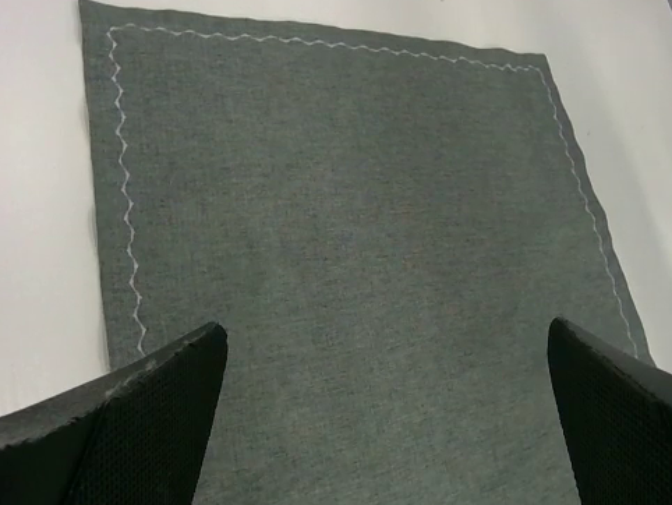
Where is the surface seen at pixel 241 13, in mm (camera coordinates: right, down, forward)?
(-79, -204, 472)

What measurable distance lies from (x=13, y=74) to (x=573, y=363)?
40.8 cm

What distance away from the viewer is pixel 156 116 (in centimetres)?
41.4

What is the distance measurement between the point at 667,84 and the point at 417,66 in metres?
0.405

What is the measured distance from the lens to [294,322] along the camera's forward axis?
1.328 feet

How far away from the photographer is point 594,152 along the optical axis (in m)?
0.592

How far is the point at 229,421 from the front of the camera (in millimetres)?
369

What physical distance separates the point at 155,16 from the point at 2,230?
0.201 metres

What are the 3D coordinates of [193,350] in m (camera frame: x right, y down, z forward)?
(-0.031, 0.022, 0.125)

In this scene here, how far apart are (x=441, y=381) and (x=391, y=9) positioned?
1.189ft

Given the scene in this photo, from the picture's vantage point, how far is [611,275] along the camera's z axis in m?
0.545

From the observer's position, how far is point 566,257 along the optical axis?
20.75 inches

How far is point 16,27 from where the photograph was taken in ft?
1.306

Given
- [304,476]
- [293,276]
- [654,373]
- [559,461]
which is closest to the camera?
[654,373]

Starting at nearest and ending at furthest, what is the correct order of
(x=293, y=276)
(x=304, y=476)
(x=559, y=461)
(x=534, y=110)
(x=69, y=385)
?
(x=69, y=385), (x=304, y=476), (x=293, y=276), (x=559, y=461), (x=534, y=110)

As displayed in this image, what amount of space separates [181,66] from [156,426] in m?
0.382

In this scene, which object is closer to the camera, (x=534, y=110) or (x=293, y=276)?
(x=293, y=276)

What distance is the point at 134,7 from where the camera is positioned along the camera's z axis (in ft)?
1.429

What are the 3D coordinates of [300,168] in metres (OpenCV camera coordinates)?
(-0.028, -0.068, 0.445)

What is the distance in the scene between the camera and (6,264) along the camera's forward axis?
0.352 meters

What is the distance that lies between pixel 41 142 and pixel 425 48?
1.153 ft

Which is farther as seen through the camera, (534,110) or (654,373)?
(534,110)

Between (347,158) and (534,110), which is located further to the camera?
(534,110)
